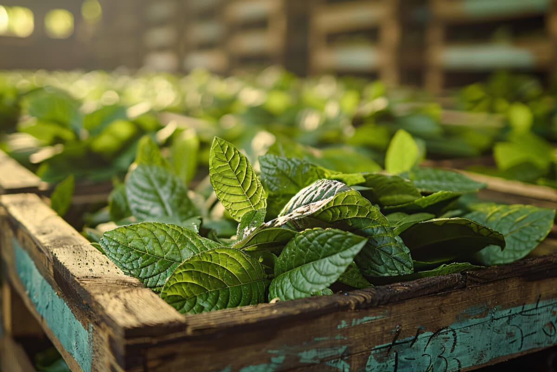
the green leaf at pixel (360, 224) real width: 4.7 cm
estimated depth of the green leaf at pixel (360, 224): 71.0 cm
